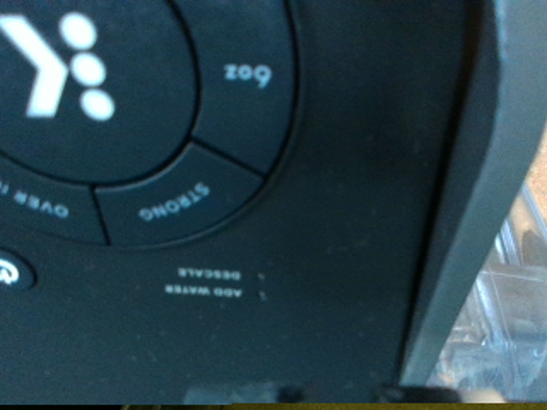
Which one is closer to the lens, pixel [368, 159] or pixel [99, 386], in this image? pixel [368, 159]
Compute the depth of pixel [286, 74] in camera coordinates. about 6.9 centimeters
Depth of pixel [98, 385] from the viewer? about 12.4 centimeters
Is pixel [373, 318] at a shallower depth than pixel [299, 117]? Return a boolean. false
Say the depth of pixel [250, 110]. about 7.3 centimeters
